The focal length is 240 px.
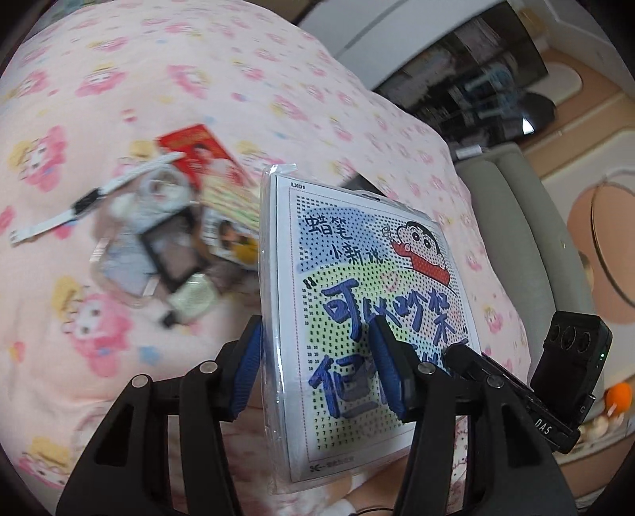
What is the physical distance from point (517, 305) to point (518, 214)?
1.602 ft

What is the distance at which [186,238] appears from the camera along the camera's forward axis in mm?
228

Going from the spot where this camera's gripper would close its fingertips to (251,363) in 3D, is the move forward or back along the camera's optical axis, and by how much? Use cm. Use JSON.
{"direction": "back", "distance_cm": 4.4}

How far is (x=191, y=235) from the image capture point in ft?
0.765

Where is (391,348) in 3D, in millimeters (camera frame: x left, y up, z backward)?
(-30, -36, -89)

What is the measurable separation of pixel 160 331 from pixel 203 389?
164mm

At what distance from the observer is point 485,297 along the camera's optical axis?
2.035 ft

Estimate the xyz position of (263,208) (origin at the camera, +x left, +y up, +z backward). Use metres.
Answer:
(0.028, 0.027, -0.130)

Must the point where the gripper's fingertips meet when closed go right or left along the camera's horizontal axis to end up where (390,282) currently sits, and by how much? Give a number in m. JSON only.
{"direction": "right", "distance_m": 0.045}

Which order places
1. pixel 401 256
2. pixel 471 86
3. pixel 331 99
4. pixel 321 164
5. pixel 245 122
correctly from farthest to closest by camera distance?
1. pixel 471 86
2. pixel 331 99
3. pixel 321 164
4. pixel 245 122
5. pixel 401 256

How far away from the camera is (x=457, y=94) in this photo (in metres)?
1.379

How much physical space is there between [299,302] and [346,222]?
6.1 centimetres

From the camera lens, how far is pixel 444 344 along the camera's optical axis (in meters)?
0.139

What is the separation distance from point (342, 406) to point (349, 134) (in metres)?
0.640

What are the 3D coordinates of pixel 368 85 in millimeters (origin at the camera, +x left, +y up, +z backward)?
(-401, 1324, -1482)

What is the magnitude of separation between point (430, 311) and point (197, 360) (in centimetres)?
20.3

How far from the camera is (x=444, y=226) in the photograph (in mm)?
737

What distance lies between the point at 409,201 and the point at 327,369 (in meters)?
0.663

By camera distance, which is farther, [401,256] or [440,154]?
[440,154]

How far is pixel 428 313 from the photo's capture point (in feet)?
0.468

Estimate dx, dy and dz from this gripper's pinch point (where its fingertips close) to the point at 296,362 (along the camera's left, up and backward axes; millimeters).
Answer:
(8, -9, 35)

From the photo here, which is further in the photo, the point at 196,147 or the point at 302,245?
the point at 196,147

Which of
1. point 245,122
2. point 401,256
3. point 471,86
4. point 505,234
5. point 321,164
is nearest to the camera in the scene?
point 401,256

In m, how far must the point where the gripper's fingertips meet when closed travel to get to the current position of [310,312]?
0.024

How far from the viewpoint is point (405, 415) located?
6.2 cm

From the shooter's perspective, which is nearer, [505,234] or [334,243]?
[334,243]

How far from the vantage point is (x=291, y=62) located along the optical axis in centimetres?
56.9
